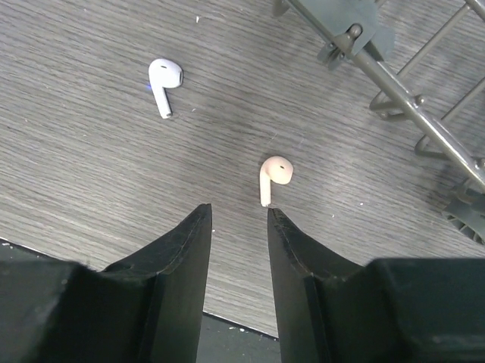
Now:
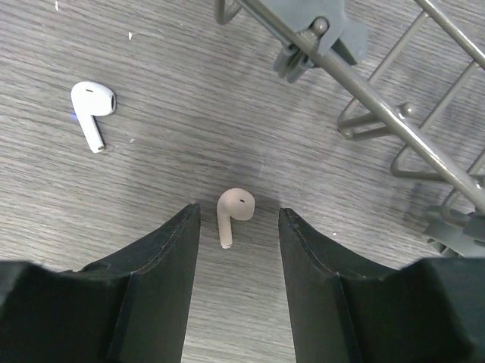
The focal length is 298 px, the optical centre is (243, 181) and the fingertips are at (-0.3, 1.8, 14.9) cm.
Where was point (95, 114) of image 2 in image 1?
[165, 86]
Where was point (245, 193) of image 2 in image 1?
[285, 161]
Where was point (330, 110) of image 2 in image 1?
[369, 92]
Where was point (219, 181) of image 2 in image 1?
[263, 149]
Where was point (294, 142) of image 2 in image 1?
[332, 119]
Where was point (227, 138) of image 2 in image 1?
[274, 112]
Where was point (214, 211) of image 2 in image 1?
[257, 174]
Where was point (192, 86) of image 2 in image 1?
[247, 65]
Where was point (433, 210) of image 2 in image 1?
[454, 190]
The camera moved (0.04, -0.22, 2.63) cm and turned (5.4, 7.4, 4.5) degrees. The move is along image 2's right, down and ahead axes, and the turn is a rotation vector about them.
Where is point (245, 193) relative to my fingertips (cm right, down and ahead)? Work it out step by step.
Match in image 1: (285, 161)
Lens distortion: small
Without the rotation = (285, 161) rotated by (-5.4, -7.4, -4.5) degrees = (246, 187)
Disparity in y = 187 - 193 = -6 px, too small to triangulate
Depth ≈ 15.1 cm
Right of the camera = (x - centre x) * depth / focal length = (245 - 243) * 15.1 / 298 = 0.1 cm
Down from the camera = (y - centre y) * depth / focal length = (193 - 181) * 15.1 / 298 = 0.6 cm
From the fingertips = (right, down, depth) - fingertips = (0.1, 0.6, 15.1) - (-0.3, 1.8, 14.9) = (0.4, -1.2, 0.2) cm
Would the fingertips close on that exact spot? maybe
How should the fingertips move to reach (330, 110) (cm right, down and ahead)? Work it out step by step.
Match in image 1: (369, 92)
Lens distortion: small, but the shift is too small to rely on once the turn is undone
Depth ≈ 15.3 cm
Right of the camera = (x - centre x) * depth / focal length = (330 - 243) * 15.3 / 298 = 4.5 cm
Down from the camera = (y - centre y) * depth / focal length = (110 - 181) * 15.3 / 298 = -3.6 cm
From the fingertips = (right, down, depth) - fingertips = (4.5, -3.6, 15.3) - (-0.3, 1.8, 14.9) = (4.8, -5.4, 0.4) cm
Would the fingertips close on that exact spot? no
